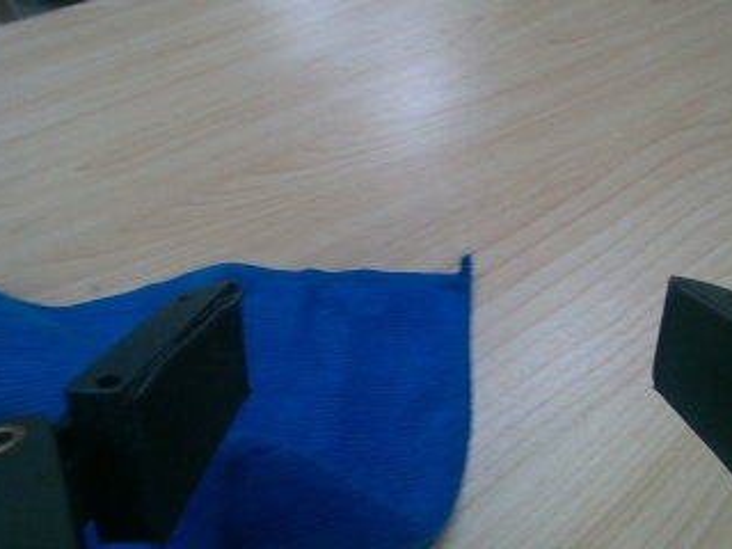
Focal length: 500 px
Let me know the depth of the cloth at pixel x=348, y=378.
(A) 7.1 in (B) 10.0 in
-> A
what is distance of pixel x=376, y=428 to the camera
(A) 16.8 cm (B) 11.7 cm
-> A
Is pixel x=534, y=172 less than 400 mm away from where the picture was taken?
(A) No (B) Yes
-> B
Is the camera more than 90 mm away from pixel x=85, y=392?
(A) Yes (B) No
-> B
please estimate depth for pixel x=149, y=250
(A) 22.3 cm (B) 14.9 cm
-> A
